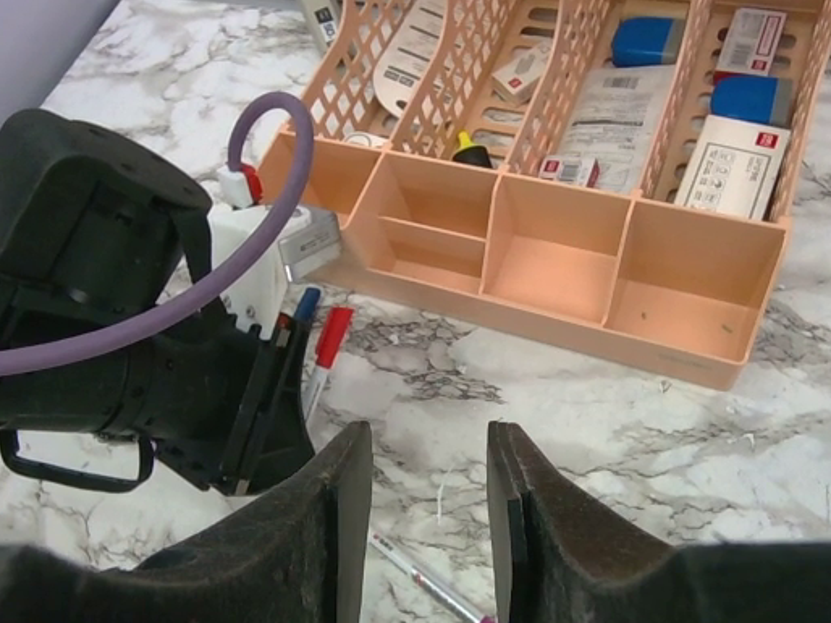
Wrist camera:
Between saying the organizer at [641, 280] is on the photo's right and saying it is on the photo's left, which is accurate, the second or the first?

the first

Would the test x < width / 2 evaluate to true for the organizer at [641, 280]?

no

